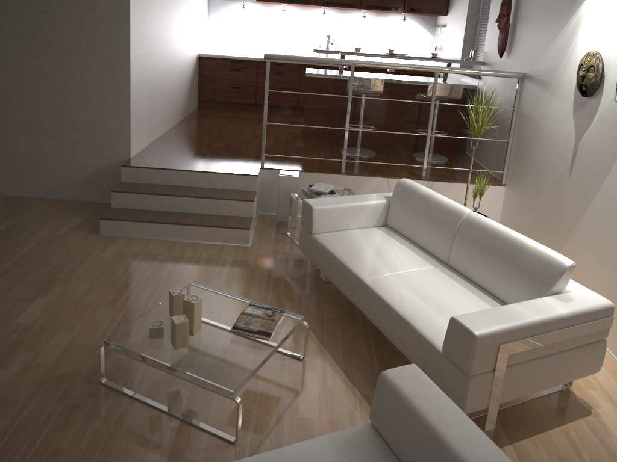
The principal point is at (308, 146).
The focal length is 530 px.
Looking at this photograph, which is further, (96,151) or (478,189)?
(96,151)

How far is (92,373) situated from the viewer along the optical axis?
2645 mm

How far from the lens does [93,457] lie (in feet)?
7.05

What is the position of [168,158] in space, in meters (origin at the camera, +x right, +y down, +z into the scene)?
(-1.32, 0.11, 4.97)

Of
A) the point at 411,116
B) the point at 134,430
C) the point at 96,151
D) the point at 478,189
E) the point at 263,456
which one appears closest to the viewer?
the point at 263,456

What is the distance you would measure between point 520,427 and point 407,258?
1.08m

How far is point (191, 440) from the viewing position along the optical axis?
2272 millimetres

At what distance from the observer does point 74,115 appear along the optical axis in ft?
15.7

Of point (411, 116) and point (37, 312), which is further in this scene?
point (411, 116)

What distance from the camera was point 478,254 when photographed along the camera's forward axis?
3.04 metres

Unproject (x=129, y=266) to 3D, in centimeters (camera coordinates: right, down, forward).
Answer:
(-128, 86, 377)

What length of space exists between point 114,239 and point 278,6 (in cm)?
492

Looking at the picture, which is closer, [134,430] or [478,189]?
[134,430]

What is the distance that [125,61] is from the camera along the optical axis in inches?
184

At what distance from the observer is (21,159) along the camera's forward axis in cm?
488

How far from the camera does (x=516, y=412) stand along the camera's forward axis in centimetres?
259

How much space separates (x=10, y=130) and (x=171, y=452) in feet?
12.1

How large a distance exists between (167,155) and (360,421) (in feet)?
10.8

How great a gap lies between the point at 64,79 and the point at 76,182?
967mm

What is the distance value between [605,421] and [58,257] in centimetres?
354

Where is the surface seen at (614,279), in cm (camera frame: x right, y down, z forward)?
(184, 80, 317)

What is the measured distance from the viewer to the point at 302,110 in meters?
7.80

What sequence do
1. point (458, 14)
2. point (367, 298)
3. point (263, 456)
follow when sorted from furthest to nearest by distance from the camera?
1. point (458, 14)
2. point (367, 298)
3. point (263, 456)
